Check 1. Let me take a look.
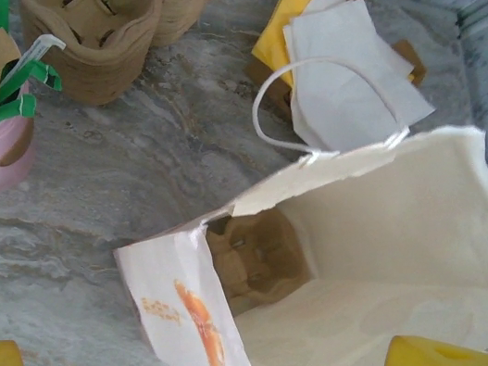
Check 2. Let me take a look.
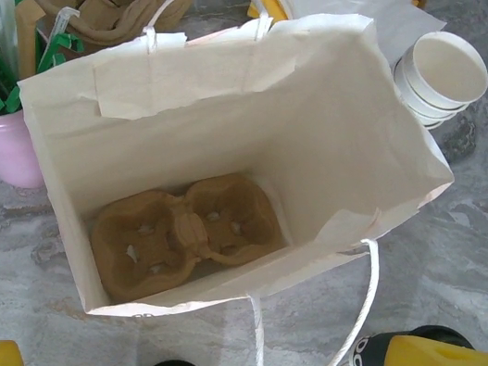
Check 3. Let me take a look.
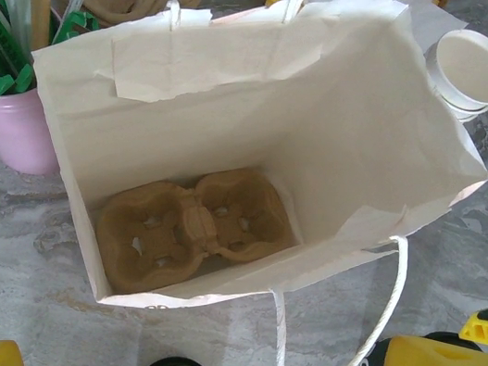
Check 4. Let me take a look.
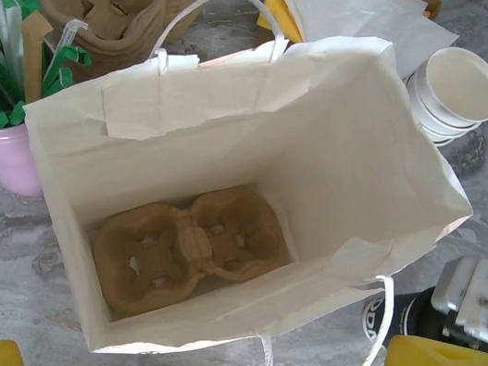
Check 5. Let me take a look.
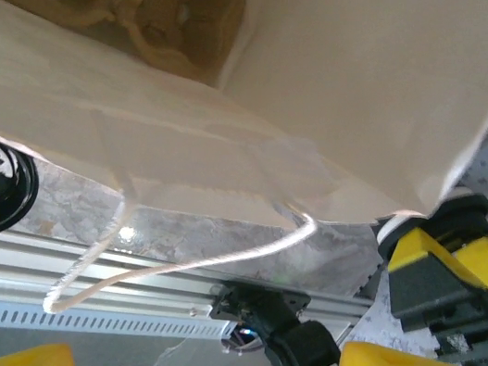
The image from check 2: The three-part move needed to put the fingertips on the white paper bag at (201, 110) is 0.000 m right, 0.031 m up and 0.200 m forward.
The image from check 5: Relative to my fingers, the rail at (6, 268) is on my left.
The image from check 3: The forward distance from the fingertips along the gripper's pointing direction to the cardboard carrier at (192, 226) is 0.259 m.
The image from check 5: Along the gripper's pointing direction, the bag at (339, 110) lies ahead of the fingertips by 0.150 m.
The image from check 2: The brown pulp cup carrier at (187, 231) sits 0.284 m from the gripper's fingertips.
